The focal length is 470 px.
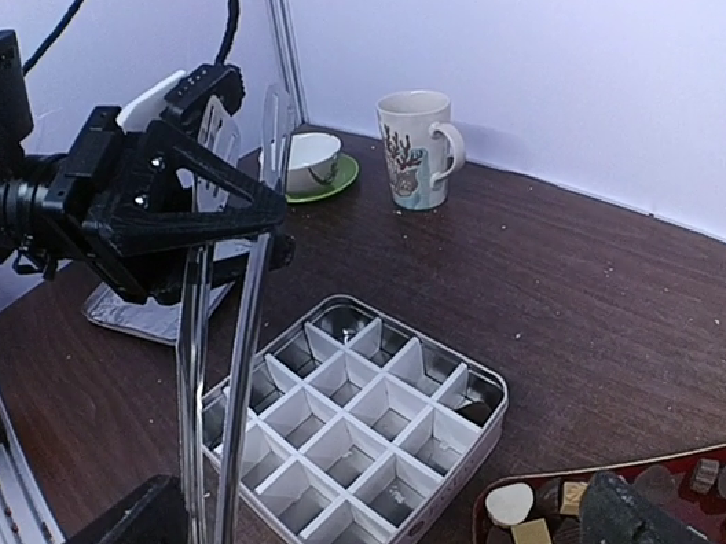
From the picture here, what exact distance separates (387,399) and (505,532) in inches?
5.54

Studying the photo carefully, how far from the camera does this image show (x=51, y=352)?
47.2 cm

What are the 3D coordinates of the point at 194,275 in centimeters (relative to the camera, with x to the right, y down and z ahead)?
(-8.2, 0.2, 21.8)

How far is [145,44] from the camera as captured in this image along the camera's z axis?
634 mm

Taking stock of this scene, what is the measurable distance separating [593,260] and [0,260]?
1.825 feet

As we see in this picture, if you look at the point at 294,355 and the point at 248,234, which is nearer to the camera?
the point at 248,234

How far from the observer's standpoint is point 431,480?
0.910 ft

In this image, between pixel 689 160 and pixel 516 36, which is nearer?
pixel 689 160

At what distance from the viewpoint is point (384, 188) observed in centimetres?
66.0

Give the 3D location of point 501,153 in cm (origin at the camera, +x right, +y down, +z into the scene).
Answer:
(21.4, -18.3, 68.5)

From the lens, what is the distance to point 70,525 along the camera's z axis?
30.7cm

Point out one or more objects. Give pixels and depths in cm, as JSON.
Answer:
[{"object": "tray", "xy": [344, 415], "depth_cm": 32.3}, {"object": "chocolate", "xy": [532, 536], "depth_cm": 26.0}, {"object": "desk", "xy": [587, 316], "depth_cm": 42.7}]

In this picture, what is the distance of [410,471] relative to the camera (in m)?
0.296

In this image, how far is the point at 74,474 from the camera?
0.347m

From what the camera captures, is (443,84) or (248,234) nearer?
(248,234)

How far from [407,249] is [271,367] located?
24.1cm

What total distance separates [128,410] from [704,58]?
74.0 centimetres

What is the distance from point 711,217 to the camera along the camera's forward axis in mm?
501
